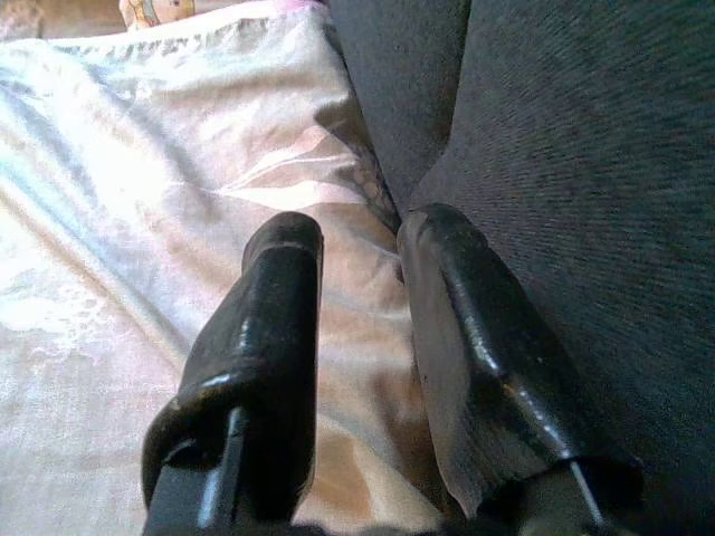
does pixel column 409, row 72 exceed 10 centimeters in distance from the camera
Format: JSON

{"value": true}

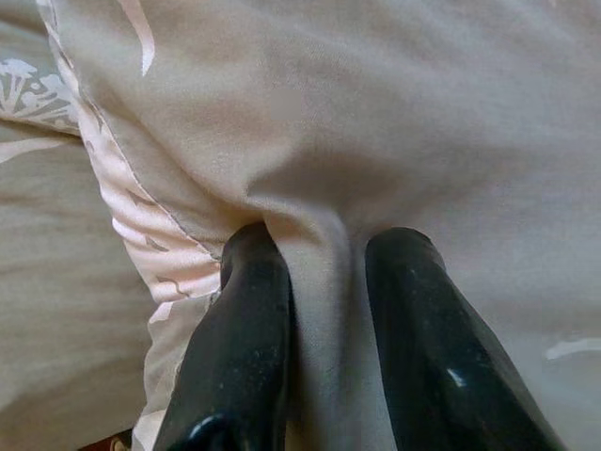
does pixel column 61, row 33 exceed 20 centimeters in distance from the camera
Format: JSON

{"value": false}

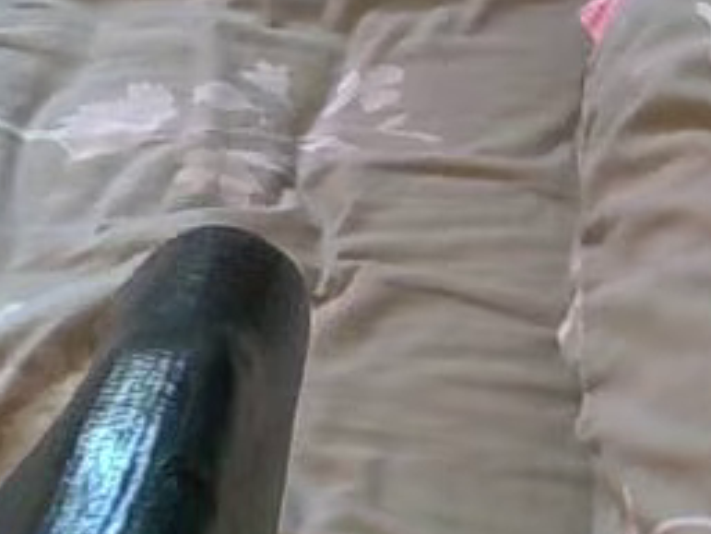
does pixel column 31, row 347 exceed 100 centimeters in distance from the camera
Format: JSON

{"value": false}

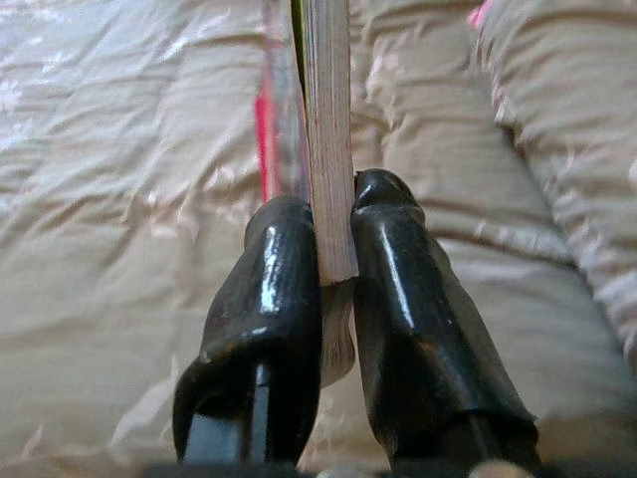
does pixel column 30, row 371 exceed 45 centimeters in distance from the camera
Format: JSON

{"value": false}

